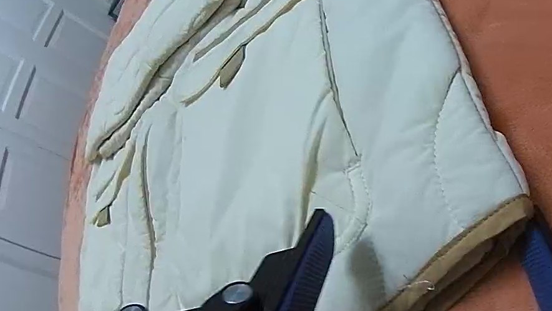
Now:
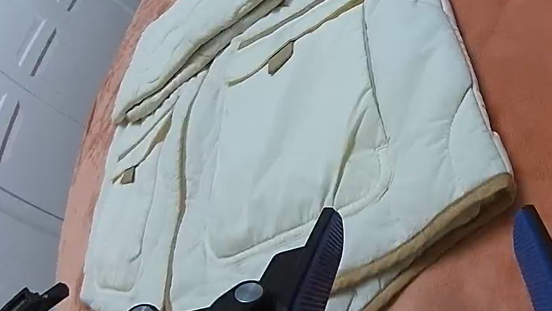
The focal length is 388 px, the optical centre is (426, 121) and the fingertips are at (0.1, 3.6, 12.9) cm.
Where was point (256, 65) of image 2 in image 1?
[208, 78]
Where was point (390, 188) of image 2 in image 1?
[368, 224]
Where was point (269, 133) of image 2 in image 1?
[222, 163]
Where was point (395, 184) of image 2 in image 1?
[374, 217]
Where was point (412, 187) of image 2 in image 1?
[395, 220]
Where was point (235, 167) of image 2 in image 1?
[194, 205]
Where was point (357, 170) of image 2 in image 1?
[325, 202]
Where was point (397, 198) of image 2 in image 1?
[378, 238]
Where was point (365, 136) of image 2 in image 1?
[330, 156]
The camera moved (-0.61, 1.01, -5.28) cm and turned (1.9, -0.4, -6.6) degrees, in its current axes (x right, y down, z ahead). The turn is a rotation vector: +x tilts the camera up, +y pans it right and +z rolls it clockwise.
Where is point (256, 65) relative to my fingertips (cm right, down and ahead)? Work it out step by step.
Same point in image 1: (208, 78)
Lens distortion: too large to triangulate
Depth by eye ≈ 28.7 cm
Right of the camera ≈ -13.6 cm
Down from the camera ≈ -4.5 cm
Offset = (right, down, depth) - fingertips = (-13.6, -4.5, 28.7) - (0.1, 3.6, 12.9) = (-13.7, -8.1, 15.8) cm
Is that point where the fingertips would close? no
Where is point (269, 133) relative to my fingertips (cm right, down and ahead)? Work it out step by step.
Same point in image 1: (222, 163)
Lens distortion: too large to triangulate
Depth by eye ≈ 22.6 cm
Right of the camera ≈ -9.7 cm
Down from the camera ≈ 0.8 cm
Offset = (right, down, depth) - fingertips = (-9.7, 0.8, 22.6) - (0.1, 3.6, 12.9) = (-9.8, -2.8, 9.7) cm
Is that point where the fingertips would close? no
